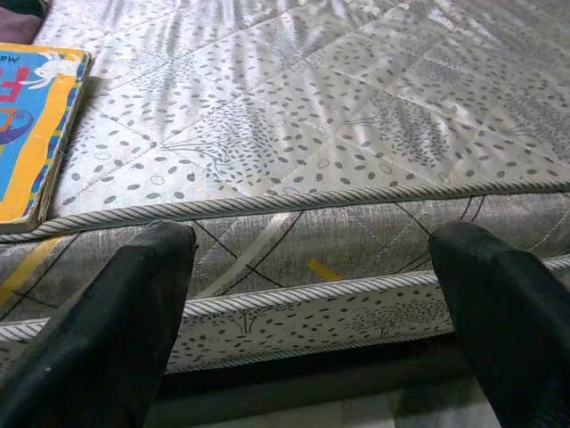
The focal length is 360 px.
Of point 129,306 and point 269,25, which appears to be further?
point 269,25

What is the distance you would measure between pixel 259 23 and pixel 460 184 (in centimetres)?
31.6

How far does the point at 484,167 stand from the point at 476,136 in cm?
4.0

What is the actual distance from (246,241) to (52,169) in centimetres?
14.3

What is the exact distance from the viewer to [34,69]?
0.304 m

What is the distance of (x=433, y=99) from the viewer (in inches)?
14.07

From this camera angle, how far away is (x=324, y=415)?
0.531 metres

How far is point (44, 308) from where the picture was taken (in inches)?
9.38

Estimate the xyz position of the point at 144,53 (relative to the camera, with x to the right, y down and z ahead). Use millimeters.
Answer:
(-147, -164, 376)

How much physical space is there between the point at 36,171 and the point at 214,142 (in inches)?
4.82

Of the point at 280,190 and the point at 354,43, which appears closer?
the point at 280,190

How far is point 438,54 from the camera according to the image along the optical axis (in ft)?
1.394

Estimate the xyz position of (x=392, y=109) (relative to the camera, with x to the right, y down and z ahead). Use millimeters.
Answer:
(100, -95, 339)

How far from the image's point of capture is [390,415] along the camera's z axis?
0.542 metres

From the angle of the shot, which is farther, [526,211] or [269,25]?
[269,25]

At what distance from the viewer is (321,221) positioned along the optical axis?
0.251m

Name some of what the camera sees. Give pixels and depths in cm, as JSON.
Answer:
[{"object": "book", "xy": [27, 133], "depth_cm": 26.0}]

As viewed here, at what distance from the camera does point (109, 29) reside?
1.327 feet
